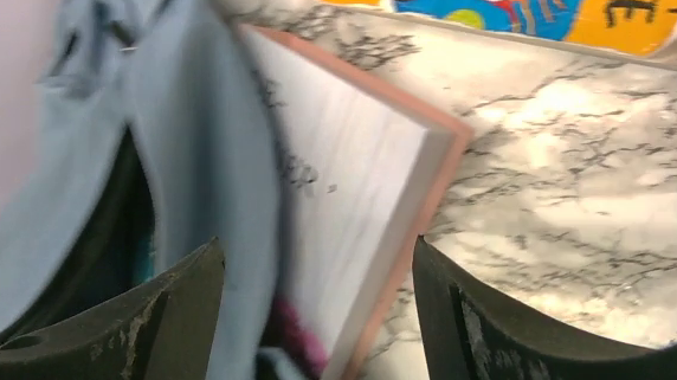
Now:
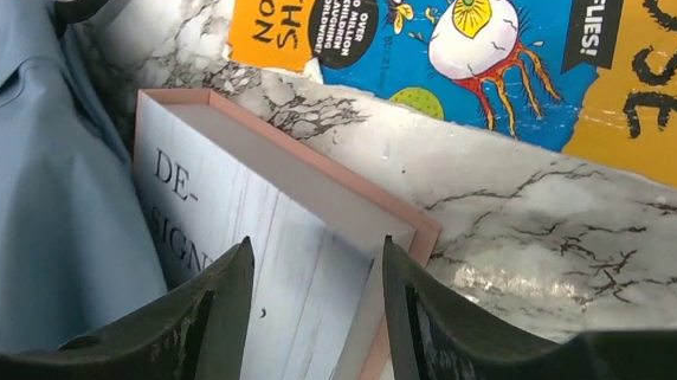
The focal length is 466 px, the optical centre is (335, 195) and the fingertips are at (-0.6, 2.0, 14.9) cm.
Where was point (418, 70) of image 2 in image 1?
out of view
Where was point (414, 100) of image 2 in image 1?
[463, 18]
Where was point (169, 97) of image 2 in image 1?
[266, 32]
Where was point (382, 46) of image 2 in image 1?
out of view
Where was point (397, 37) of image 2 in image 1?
out of view
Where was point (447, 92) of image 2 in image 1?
[487, 11]
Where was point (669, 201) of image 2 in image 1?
[639, 89]
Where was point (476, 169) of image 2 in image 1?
[502, 80]
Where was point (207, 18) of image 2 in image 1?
out of view
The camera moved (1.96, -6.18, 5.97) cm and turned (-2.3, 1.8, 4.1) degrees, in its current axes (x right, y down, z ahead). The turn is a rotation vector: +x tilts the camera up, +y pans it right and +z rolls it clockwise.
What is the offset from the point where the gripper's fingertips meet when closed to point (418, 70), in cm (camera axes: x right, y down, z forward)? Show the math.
In image 1: out of view, so can't triangulate
Estimated depth: about 14.7 cm
Right of the camera = (x - centre x) * depth / focal length = (418 - 335) * 14.7 / 466 = 2.6 cm
Down from the camera = (y - centre y) * depth / focal length = (70 - 195) * 14.7 / 466 = -3.9 cm
From the fingertips = (right, down, depth) - fingertips = (2.6, -3.9, 14.7) - (-0.6, 2.0, 14.9) = (3.2, -5.9, -0.2) cm
Between the fingers? no
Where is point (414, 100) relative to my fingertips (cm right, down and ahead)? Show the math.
In image 1: (463, 18)
Lens distortion: small
Corrected for the turn = (463, 18) rotated by (2.3, -1.8, -4.1) degrees = (436, -11)
Disparity in y = -11 - 100 = -111 px
Pixels from centre = -11 - 195 = -206 px
Depth = (focal length * move down - pixels from centre * move ahead) / disparity = (466 * (-6.18) - (-206) * 5.97) / (-111) = (-2879.88 - (-1229.82)) / (-111) = -1650.06 / (-111) = 14.9 cm
Right of the camera = (x - centre x) * depth / focal length = (414 - 335) * 14.9 / 466 = 2.5 cm
Down from the camera = (y - centre y) * depth / focal length = (100 - 195) * 14.9 / 466 = -3.0 cm
From the fingertips = (right, down, depth) - fingertips = (2.5, -3.0, 14.9) - (-0.6, 2.0, 14.9) = (3.1, -5.0, 0.0) cm
Between the fingers? no
